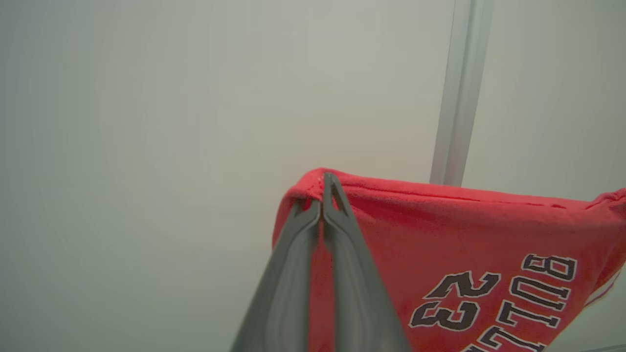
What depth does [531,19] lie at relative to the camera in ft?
1.054

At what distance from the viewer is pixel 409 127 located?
0.334 metres

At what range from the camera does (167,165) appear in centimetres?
29.2

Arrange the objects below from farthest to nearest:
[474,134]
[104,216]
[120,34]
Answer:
[474,134] → [104,216] → [120,34]

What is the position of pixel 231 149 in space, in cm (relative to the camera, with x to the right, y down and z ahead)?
(-9.9, -2.5, 29.2)

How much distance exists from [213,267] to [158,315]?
5.45 inches

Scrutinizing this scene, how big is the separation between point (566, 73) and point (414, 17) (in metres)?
0.294

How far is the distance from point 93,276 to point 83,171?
156 mm

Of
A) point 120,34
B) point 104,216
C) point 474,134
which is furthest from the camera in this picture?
point 474,134

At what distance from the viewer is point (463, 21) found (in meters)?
0.301

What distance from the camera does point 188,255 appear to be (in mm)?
329

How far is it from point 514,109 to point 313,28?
0.336 metres

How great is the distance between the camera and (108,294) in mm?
340

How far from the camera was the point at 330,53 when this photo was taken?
281 millimetres

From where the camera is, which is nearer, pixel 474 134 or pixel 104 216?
pixel 104 216

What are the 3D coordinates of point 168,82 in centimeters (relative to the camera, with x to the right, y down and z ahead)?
(-16.1, -9.8, 26.4)

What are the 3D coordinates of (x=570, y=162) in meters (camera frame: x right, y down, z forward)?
(0.467, -0.014, 0.413)

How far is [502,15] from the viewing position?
0.310 meters

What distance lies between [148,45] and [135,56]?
2.0cm

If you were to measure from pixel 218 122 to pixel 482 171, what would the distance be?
1.345 ft

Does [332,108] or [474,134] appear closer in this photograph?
[332,108]

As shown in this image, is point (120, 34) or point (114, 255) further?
point (114, 255)

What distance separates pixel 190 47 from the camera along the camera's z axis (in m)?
0.253
